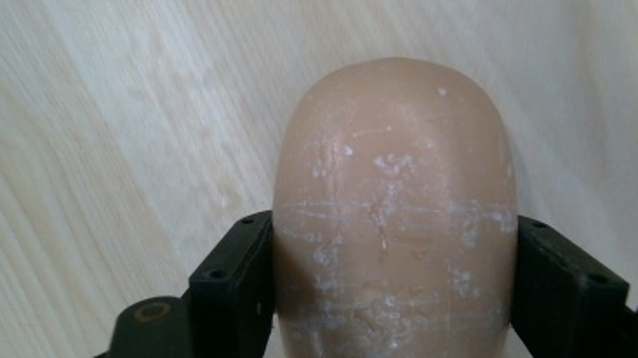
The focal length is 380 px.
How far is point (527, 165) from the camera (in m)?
0.117
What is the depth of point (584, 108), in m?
0.114
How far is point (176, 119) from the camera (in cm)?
11.9
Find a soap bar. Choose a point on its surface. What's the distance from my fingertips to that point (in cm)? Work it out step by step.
Where the fingertips would meet: at (380, 237), depth ≈ 11.2 cm
Soap bar: at (395, 211), depth ≈ 6.8 cm
Forward = object depth - fingertip depth = 6.8 - 11.2 = -4.4 cm
Right of the fingertips ≈ -0.1 cm
Down from the fingertips ≈ -0.8 cm
Distance = √(forward² + right² + down²) = √((-4.4)² + (-0.1)² + (-0.8)²) = 4.5 cm
